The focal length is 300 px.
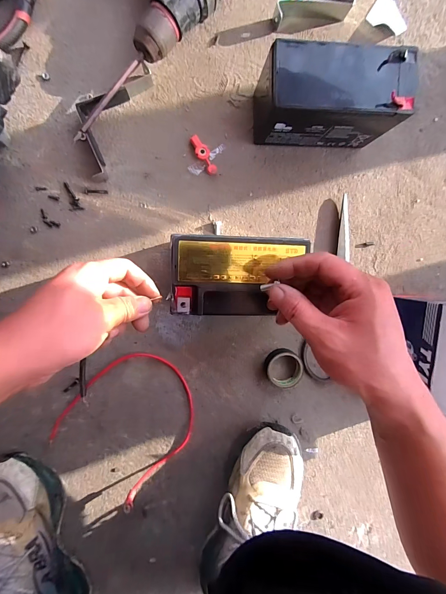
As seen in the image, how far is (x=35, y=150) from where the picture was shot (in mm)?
341

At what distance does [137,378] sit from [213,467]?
6.55 inches

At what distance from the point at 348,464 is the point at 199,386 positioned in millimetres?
253

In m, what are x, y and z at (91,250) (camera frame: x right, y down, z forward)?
(-0.163, -0.058, 0.365)

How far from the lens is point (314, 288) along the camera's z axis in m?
0.269

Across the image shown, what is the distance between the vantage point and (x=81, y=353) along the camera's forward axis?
0.213m

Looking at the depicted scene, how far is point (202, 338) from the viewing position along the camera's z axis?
39.4 cm

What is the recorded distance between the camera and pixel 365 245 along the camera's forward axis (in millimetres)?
403

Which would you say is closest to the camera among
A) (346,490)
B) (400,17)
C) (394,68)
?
(394,68)

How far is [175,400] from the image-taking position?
401 millimetres

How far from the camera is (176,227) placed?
14.75 inches

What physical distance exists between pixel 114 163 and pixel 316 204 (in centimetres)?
25.9

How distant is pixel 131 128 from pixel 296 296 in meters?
0.287

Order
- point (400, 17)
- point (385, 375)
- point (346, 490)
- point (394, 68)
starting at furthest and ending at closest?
point (346, 490) > point (400, 17) > point (394, 68) > point (385, 375)

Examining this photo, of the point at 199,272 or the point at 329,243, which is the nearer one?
the point at 199,272

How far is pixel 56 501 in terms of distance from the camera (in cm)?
38.0

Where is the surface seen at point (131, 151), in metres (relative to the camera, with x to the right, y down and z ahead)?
(-0.110, -0.175, 0.355)

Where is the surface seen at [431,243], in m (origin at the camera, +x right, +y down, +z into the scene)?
(0.293, -0.074, 0.413)

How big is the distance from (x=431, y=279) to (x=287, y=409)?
0.277 metres

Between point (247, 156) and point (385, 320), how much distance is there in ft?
0.876

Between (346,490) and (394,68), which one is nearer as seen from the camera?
(394,68)

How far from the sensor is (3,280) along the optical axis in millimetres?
356

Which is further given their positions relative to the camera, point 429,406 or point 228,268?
point 228,268
